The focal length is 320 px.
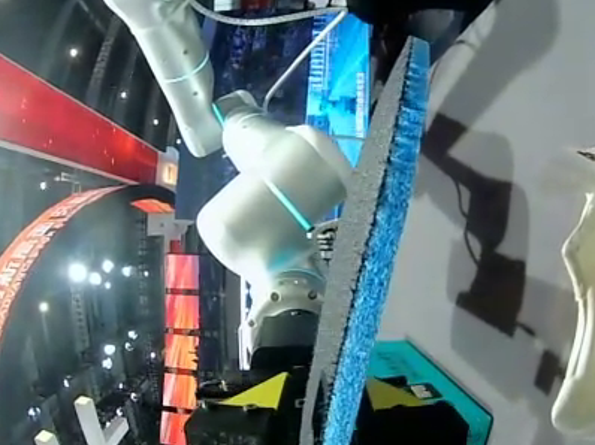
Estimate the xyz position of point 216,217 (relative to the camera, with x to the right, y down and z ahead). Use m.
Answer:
(-0.086, -0.007, 0.328)

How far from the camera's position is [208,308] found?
5.575 meters

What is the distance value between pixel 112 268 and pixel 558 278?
5658 millimetres

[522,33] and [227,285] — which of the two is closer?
[522,33]

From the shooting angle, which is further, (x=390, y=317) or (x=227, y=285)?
(x=227, y=285)

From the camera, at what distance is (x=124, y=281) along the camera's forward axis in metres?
4.975

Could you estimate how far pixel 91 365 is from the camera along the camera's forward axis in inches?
154.26

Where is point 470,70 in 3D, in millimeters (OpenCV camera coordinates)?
(274, -265, 429)

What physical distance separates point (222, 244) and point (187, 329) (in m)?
5.827

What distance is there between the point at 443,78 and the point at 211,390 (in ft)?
2.049

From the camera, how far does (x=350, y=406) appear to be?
0.187 feet

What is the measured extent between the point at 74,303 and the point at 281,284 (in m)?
4.919

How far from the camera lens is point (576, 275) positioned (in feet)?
0.426

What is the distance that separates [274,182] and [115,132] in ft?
16.537

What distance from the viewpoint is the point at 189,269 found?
5.652 m

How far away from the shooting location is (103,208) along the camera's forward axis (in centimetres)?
444.3

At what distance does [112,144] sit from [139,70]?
166.0 centimetres

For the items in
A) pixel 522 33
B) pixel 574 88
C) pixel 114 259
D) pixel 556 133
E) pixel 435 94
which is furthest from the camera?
pixel 114 259

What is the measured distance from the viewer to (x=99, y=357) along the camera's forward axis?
13.544 feet

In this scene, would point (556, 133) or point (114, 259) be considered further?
point (114, 259)

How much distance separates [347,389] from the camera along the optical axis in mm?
57

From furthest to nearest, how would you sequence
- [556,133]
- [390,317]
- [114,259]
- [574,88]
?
[114,259]
[390,317]
[556,133]
[574,88]

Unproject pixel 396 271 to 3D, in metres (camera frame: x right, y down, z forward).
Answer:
(0.254, 0.123, 0.778)
